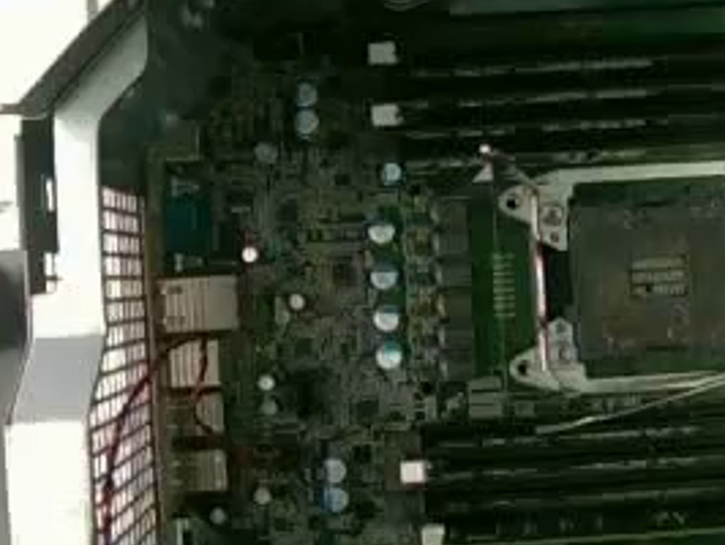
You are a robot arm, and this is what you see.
Depth of the spot at (263, 276) from the viewer (cm)?
36.3 centimetres.
camera to the spot at (415, 25) distance pls
(in cm)
35.7 centimetres.
What's the as-the-crow-flies distance from the spot at (263, 276) to the spot at (252, 145) (cm)?
4.4 centimetres.
